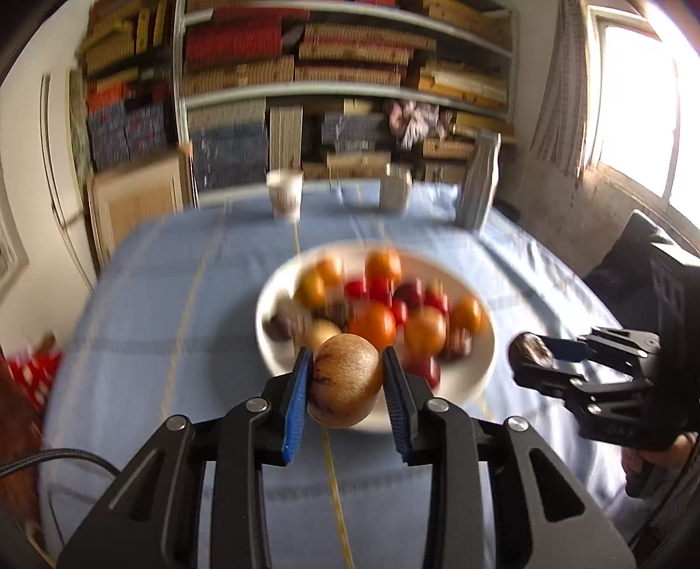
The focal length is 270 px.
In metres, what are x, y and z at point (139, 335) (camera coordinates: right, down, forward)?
(-0.263, 0.060, 0.265)

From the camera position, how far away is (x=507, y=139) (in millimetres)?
1276

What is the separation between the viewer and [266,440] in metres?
0.065

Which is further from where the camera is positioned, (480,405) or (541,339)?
(480,405)

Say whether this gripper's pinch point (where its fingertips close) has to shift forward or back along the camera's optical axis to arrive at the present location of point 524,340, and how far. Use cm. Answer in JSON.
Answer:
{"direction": "forward", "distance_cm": 3.4}

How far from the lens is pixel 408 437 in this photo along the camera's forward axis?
6.9cm

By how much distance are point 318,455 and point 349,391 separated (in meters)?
0.134

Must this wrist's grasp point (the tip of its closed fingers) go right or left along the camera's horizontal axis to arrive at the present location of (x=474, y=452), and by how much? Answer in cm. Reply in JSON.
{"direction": "right", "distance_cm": 3.4}

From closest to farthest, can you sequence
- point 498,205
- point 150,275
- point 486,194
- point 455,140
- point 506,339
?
point 506,339, point 150,275, point 486,194, point 455,140, point 498,205

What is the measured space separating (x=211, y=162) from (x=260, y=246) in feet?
3.359

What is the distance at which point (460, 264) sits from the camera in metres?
0.416

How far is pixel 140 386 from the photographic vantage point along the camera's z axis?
8.43 inches

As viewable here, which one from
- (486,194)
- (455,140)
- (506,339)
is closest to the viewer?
(506,339)

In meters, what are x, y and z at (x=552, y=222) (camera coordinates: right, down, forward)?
(1.241, -0.397, 1.228)

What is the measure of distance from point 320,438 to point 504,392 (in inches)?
7.63

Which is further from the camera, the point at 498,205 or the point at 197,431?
the point at 498,205

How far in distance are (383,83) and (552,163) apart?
1039 mm

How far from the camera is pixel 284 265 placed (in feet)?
1.287

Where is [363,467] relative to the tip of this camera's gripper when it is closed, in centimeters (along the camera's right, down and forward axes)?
(1.5, 11.1, 5.4)

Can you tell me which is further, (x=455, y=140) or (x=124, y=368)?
(x=455, y=140)

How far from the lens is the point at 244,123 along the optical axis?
3.455 feet

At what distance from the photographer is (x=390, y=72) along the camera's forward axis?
1017 millimetres

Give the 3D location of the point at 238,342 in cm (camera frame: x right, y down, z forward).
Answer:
(-12.0, 6.0, 27.8)

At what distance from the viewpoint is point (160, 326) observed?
0.283m

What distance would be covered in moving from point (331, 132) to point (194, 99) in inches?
27.94

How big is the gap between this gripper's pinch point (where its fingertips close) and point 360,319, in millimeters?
123

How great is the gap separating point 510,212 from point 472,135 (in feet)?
1.839
